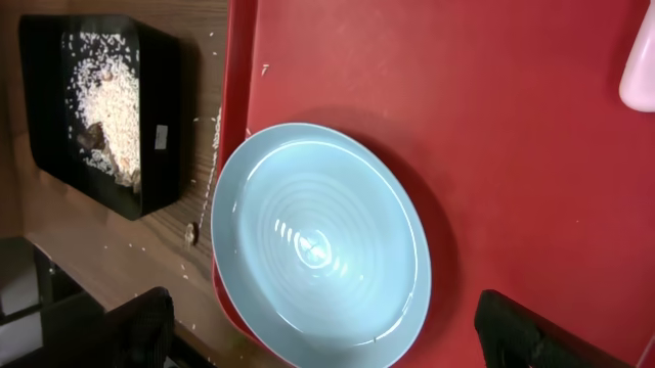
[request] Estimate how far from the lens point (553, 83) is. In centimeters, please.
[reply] 16.0cm.
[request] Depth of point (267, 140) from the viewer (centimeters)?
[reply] 24.6cm.
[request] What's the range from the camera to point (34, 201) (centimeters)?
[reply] 58.1cm.
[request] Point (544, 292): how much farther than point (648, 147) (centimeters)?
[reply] 3.0cm.
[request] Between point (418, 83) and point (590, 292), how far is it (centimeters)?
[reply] 14.1cm.
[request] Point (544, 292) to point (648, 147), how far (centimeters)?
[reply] 8.4cm.
